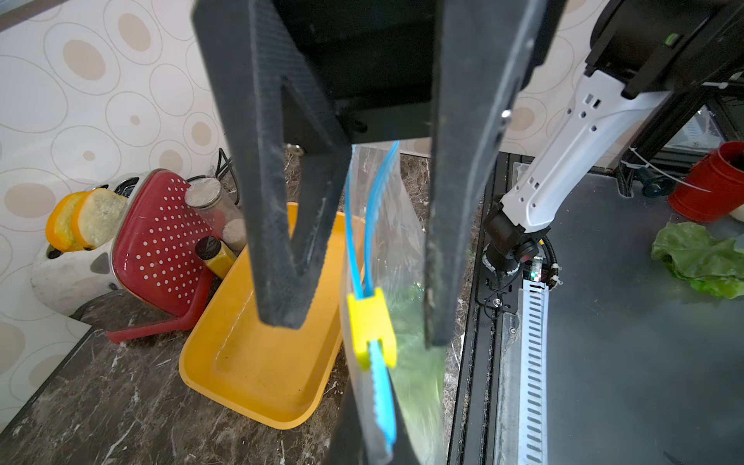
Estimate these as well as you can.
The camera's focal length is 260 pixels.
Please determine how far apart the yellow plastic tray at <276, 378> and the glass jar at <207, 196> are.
33.5 cm
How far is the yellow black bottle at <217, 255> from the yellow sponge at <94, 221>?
17.6 cm
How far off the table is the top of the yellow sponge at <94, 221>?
22.5 cm
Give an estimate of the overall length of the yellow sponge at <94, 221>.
9.7 cm
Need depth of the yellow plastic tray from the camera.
45.1 cm
